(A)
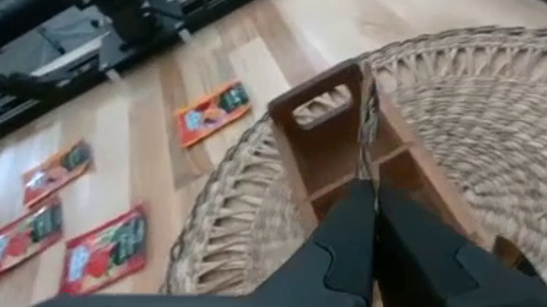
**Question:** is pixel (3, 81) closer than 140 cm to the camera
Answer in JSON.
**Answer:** {"result": true}

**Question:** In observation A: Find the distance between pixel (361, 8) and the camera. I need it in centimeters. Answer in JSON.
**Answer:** {"result_cm": 49.7}

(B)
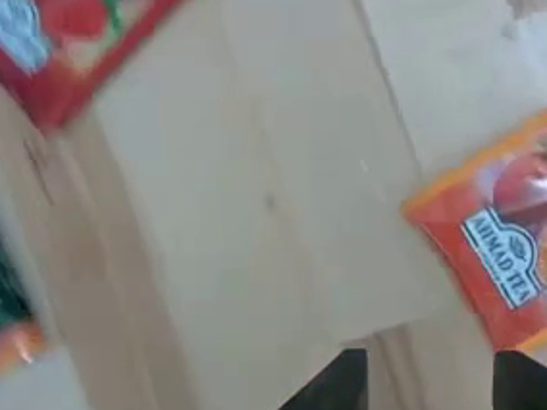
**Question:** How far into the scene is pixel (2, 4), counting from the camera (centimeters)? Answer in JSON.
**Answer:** {"result_cm": 22.4}

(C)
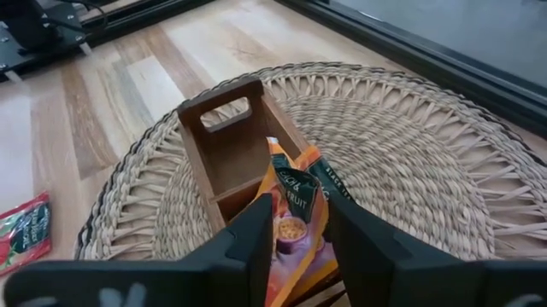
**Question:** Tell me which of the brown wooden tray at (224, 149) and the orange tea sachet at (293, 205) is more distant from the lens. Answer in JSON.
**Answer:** {"result": "brown wooden tray"}

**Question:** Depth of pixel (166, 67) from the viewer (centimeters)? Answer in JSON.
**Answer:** {"result_cm": 38.5}

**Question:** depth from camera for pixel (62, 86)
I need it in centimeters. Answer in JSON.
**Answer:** {"result_cm": 38.9}

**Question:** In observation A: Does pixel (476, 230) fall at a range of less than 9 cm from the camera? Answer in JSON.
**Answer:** {"result": false}

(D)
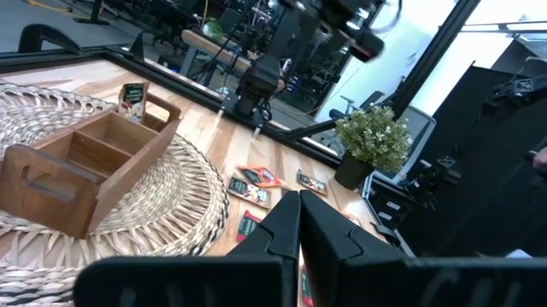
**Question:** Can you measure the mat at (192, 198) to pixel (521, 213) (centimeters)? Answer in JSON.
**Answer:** {"result_cm": 214.7}

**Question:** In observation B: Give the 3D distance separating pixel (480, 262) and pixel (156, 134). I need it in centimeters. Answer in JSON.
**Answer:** {"result_cm": 11.4}

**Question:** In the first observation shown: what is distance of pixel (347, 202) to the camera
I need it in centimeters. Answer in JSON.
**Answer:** {"result_cm": 9.2}

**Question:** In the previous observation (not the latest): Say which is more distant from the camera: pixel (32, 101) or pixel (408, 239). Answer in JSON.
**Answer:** {"result": "pixel (32, 101)"}

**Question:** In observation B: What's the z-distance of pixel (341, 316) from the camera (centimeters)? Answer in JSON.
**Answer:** {"result_cm": 20.4}

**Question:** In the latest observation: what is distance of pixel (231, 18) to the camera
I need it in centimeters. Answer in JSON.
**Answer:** {"result_cm": 255.5}

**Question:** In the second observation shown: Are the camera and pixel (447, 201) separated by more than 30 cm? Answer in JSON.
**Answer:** {"result": false}

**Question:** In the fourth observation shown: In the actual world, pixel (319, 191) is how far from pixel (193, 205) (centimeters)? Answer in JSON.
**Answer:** {"result_cm": 32.9}

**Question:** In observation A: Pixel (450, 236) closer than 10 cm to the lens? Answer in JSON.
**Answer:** {"result": true}

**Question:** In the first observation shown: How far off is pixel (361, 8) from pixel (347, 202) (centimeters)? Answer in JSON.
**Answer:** {"result_cm": 44.6}

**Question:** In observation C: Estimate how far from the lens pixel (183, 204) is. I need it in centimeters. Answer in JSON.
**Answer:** {"result_cm": 23.2}

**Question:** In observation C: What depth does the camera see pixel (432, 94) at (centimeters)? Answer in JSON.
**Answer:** {"result_cm": 27.5}

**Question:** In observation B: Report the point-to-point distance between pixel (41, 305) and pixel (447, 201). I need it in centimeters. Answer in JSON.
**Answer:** {"result_cm": 14.2}

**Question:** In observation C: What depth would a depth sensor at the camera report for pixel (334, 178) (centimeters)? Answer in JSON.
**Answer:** {"result_cm": 15.0}

